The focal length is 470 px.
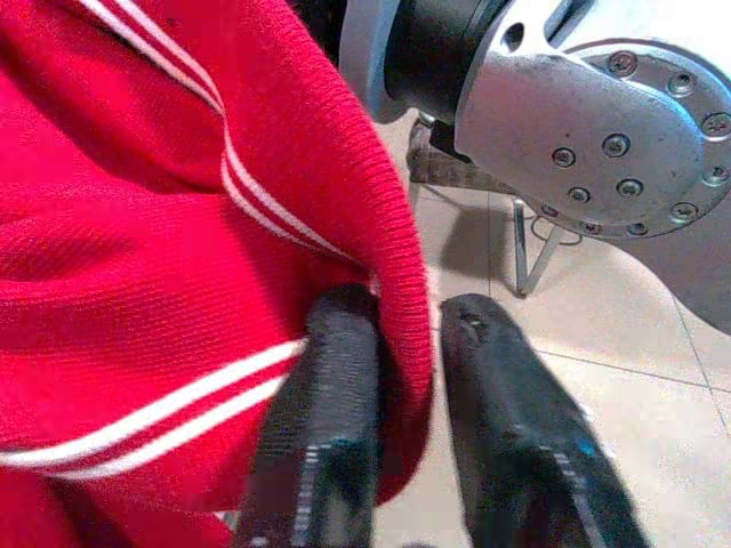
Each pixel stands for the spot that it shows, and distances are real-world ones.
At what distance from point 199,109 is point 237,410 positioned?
2.69 inches

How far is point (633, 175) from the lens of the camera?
121 millimetres

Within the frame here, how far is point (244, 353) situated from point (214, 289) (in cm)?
1.4

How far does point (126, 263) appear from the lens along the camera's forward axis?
0.09 meters

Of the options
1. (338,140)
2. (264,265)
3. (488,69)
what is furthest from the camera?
(488,69)

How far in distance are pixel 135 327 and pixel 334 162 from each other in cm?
4.7

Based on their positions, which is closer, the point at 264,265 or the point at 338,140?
the point at 338,140

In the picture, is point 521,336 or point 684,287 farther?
point 684,287

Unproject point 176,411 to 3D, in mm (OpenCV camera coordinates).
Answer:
(-34, 25, 83)

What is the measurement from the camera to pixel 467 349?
0.07 m

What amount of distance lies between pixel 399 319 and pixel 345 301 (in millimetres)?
15

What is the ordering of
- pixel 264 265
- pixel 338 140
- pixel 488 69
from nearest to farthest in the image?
pixel 338 140 < pixel 264 265 < pixel 488 69

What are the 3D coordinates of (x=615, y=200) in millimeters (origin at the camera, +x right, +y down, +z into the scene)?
(69, -21, 128)

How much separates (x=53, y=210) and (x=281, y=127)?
1.95 inches

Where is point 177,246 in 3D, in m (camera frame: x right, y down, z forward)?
(-0.037, -0.005, 0.090)

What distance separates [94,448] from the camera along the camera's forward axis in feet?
0.26

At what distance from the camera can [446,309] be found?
8.3 centimetres

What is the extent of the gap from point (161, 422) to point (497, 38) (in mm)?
121

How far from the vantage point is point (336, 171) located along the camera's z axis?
7.6 centimetres

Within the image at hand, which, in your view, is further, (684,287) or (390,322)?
(684,287)

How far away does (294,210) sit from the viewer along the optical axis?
91mm

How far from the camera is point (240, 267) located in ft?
0.30

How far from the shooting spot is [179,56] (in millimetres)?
101
